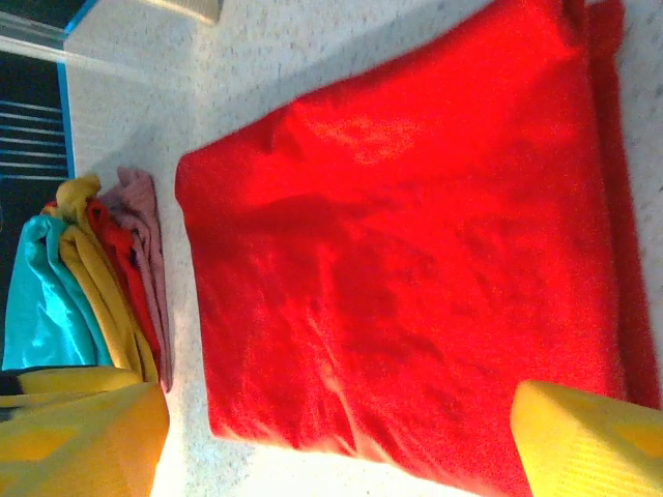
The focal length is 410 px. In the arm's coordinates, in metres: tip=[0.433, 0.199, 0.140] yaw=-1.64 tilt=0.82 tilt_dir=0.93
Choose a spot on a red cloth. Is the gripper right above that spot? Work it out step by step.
Red cloth: pixel (404, 253)
Spot straight below the gripper: (497, 326)
Offset right in the picture ≈ -0.043 m
Offset up in the picture ≈ 0.029 m
Picture right, in the arm's axes = (cos(yaw), sin(yaw)) = (cos(-1.64), sin(-1.64)) = (-0.069, -0.998)
Picture up, in the arm's axes = (-sin(yaw), cos(yaw)) = (0.998, -0.069)
Move = offset right × picture right + offset up × picture up = -0.043 × (-0.069, -0.998) + 0.029 × (0.998, -0.069) = (0.032, 0.041) m
Target = tip + move = (0.433, 0.199) + (0.032, 0.041) = (0.465, 0.240) m
Length of the move = √(0.032² + 0.041²) = 0.052 m
Lined up (within 0.02 m)? 0.052 ≥ 0.02, so no
